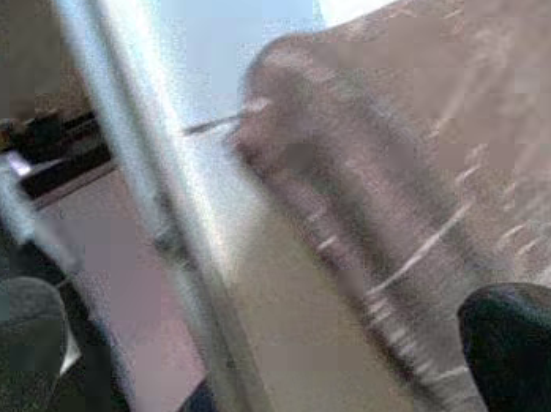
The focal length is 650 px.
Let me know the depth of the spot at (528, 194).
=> 27.7 cm
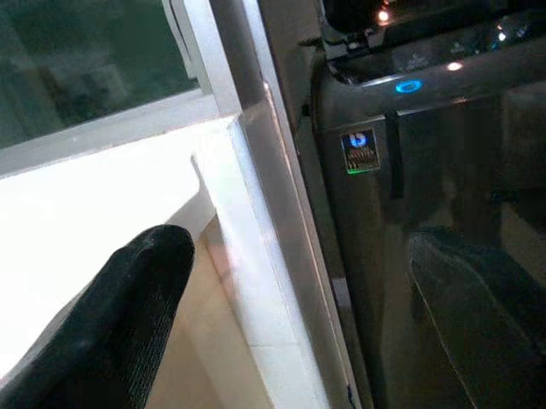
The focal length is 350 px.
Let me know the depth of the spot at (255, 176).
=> 33.4 cm
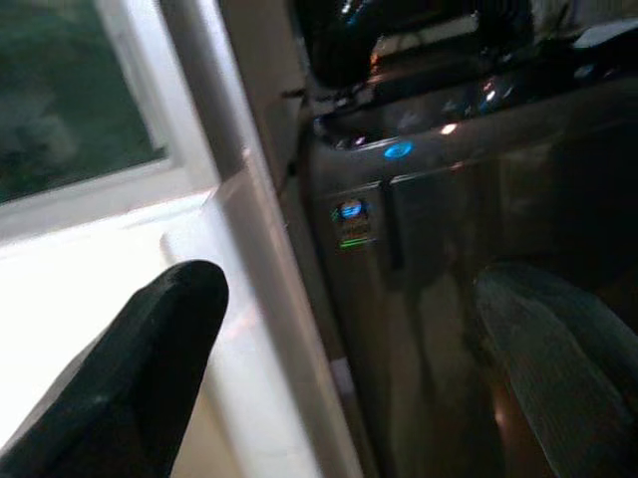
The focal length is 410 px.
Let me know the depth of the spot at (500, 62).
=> 77.6 cm
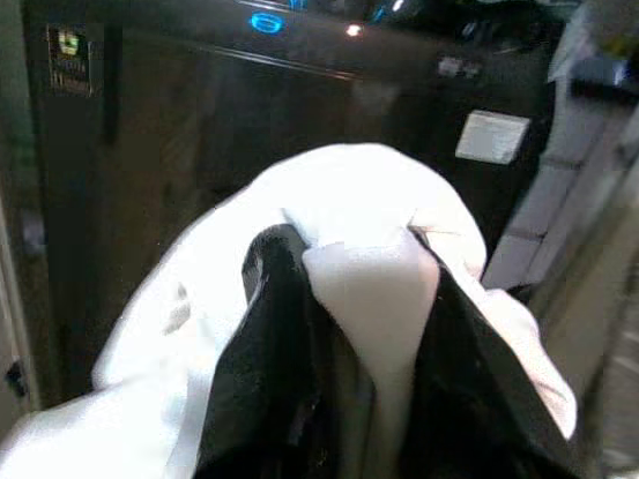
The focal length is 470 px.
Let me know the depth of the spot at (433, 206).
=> 9.8 cm
